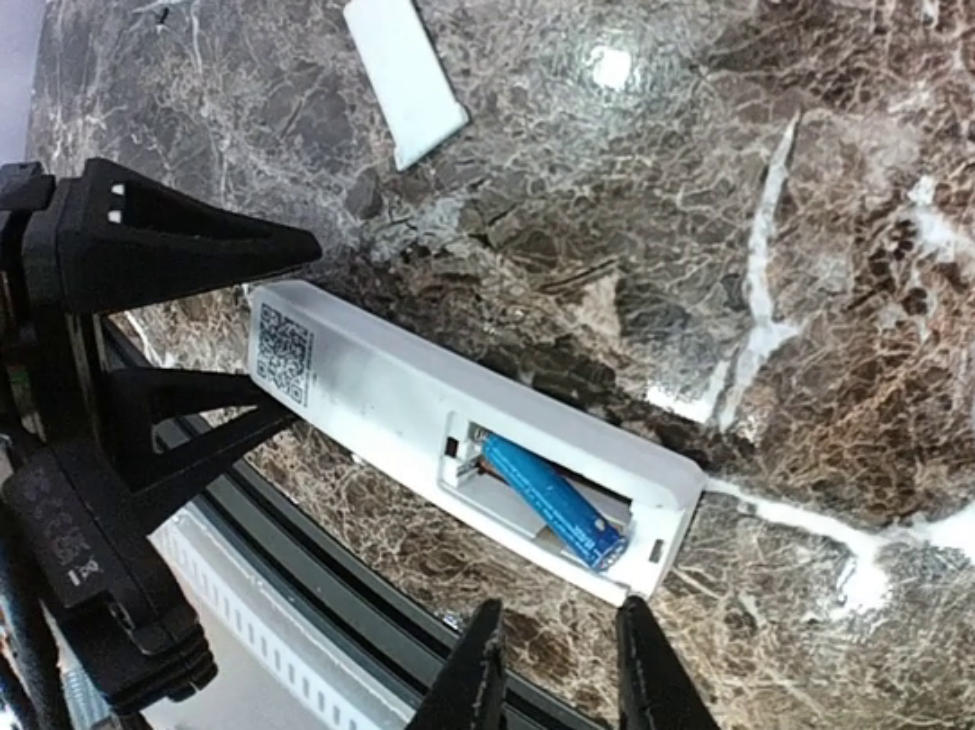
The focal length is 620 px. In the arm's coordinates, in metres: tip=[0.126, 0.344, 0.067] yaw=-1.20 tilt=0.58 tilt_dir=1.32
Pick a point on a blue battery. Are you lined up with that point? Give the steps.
Blue battery: pixel (578, 524)
Going straight down, the gripper lands at: (645, 529)
Gap right in the picture ≈ -0.014 m
Gap up in the picture ≈ 0.000 m
Picture right, in the arm's axes = (cos(yaw), sin(yaw)) = (cos(-1.20), sin(-1.20)) = (0.362, -0.932)
Picture up, in the arm's axes = (-sin(yaw), cos(yaw)) = (0.932, 0.362)
Move = gap right · picture right + gap up · picture up = -0.014 · (0.362, -0.932) + 0.000 · (0.932, 0.362) = (-0.005, 0.013) m
Goal = tip + move = (0.126, 0.344) + (-0.005, 0.013) = (0.121, 0.357) m
Length of the move = √((-0.005)² + 0.013²) = 0.014 m
Lined up (within 0.02 m)? 0.014 < 0.02, so yes
